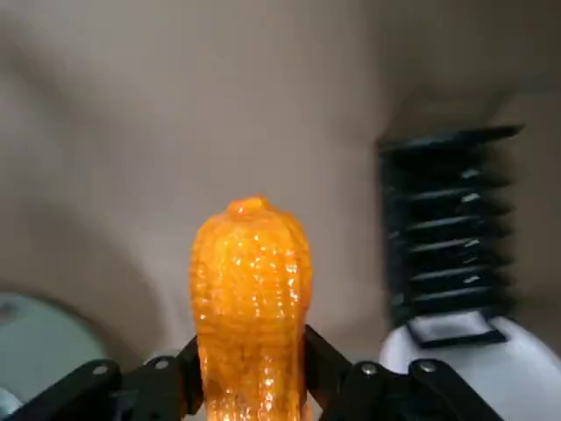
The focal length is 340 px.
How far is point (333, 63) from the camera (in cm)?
37.8
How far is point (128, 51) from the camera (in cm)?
36.8
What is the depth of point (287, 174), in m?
0.399
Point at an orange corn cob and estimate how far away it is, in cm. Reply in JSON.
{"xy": [250, 259], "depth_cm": 10.3}
